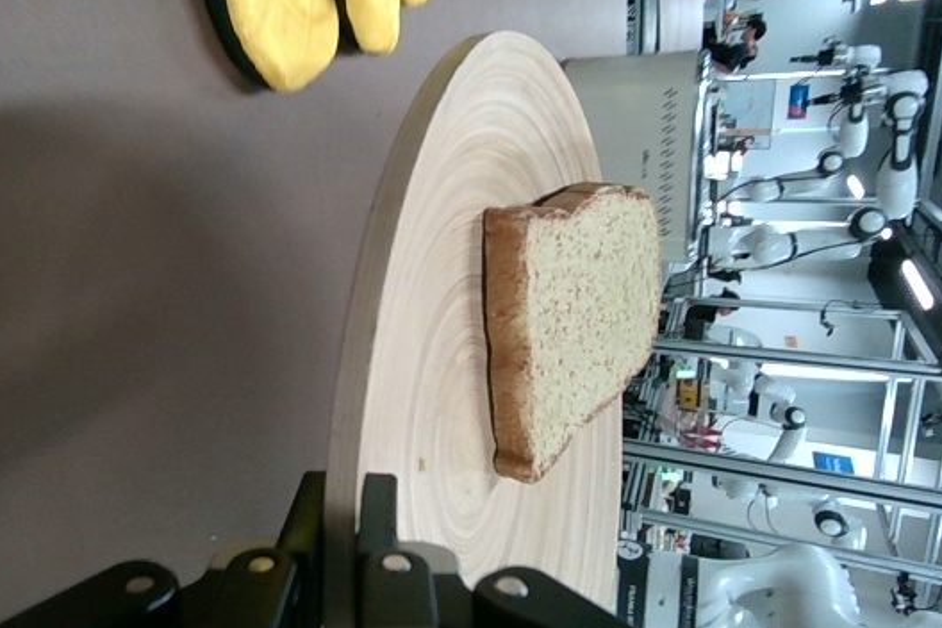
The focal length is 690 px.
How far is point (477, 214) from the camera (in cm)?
25.0
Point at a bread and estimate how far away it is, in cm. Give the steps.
Position in the image: (571, 263)
Opposite edges: (571, 188), (571, 437)
Size in the image = 437 − 188 = 249 px
True size ≈ 10.8 cm
Distance from the camera = focal length × true size / size in the image = 690 × 10.8 / 249 = 29.9 cm
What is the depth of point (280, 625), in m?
0.10
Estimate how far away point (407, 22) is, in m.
0.48
